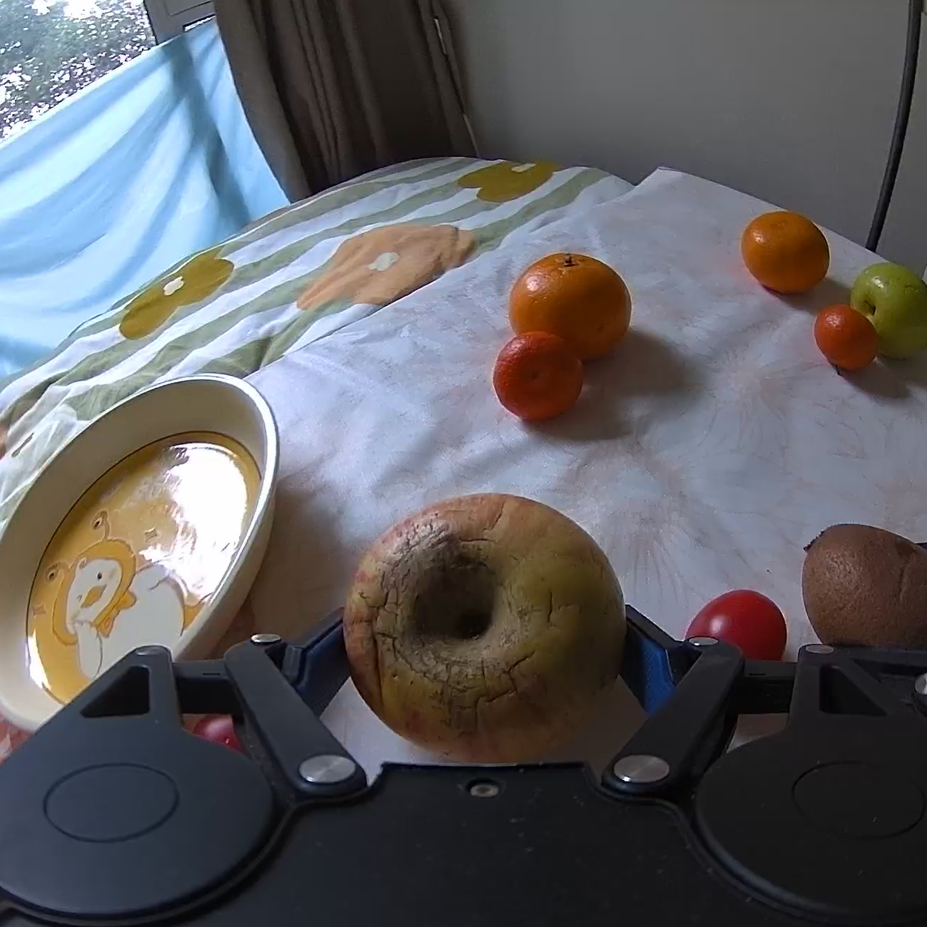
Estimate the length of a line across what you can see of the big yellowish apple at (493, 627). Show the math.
Real span ≈ 6.5 cm
Endpoints: (344, 627), (625, 627)
Span in the image = 625 - 344 = 281 px
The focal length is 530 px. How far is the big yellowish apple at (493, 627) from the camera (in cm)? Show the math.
Distance = focal length · real span / span in the image = 530 · 6.5 / 281 = 12.3 cm
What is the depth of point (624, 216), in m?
0.365
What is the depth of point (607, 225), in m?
0.359
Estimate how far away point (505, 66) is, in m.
0.993
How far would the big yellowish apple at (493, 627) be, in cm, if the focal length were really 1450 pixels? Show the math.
Distance = focal length · real span / span in the image = 1450 · 6.5 / 281 = 33.5 cm
